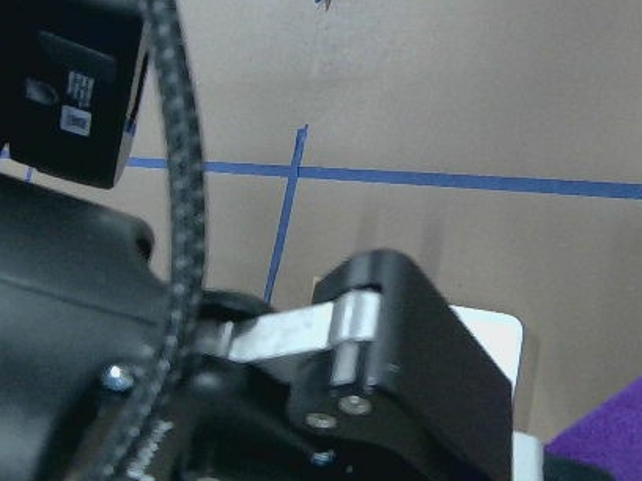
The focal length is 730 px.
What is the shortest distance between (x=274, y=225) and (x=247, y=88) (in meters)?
0.141

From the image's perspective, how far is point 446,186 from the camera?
531mm

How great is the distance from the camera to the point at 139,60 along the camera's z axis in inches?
7.37

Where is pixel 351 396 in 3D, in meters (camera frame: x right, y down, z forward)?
(0.005, 0.028, 0.129)

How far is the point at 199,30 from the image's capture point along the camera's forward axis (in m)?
0.742

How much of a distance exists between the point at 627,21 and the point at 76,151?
0.393m

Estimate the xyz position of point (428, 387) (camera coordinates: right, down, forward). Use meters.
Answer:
(0.020, 0.028, 0.138)

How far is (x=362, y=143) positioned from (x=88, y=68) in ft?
1.348

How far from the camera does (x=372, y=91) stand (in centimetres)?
59.1

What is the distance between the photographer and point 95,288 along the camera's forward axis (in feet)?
0.471

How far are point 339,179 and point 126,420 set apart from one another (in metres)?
0.467

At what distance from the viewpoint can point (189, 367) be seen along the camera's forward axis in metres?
0.144

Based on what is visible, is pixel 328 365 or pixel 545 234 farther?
pixel 545 234

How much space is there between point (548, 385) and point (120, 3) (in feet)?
1.220

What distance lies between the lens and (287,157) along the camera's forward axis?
0.636 meters

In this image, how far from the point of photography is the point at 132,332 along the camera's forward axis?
5.58 inches

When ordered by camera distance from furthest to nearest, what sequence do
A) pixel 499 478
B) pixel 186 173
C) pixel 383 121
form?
pixel 383 121 > pixel 499 478 > pixel 186 173

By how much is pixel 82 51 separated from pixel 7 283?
0.071 meters

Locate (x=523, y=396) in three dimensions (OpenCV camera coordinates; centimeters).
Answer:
(13.1, 10.2, 46.6)

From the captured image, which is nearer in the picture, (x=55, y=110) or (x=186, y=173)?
(x=186, y=173)

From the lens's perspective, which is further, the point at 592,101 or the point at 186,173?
the point at 592,101

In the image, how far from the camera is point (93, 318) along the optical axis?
0.141 m

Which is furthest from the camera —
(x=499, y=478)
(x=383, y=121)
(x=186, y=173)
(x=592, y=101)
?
(x=383, y=121)
